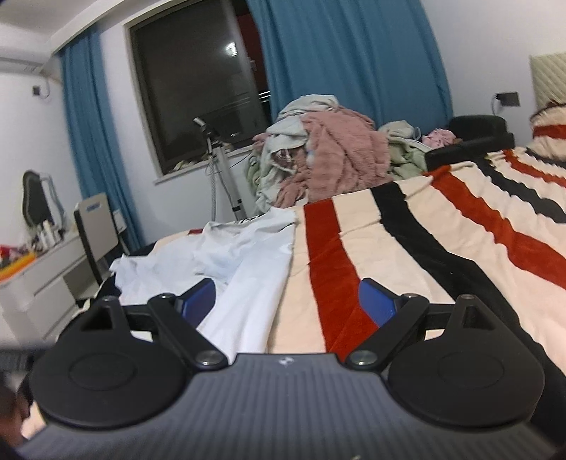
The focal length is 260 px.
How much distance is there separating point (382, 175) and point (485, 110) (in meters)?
1.025

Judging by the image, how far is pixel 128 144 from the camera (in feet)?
5.962

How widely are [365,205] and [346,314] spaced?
40.0cm

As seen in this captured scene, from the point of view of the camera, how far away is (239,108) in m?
1.869

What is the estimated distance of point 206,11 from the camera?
5.176 feet

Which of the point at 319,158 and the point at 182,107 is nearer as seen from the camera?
the point at 319,158

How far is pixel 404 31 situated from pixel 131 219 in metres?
2.691

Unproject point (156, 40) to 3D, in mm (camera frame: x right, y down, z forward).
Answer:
(-1103, -1507, 1623)

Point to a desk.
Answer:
(39,276)

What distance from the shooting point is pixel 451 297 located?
31.5cm

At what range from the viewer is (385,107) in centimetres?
170.9

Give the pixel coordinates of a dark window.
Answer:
(198, 78)

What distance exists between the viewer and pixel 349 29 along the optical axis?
1507 mm

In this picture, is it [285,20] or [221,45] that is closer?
[285,20]

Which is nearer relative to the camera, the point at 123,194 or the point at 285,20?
the point at 285,20

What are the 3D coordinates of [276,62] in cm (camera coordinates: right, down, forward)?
(-8.2, -109.3, 158.6)

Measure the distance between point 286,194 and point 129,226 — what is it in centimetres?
142.1

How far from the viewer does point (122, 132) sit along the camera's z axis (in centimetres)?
178.2

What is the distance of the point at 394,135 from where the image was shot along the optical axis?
148.7 cm
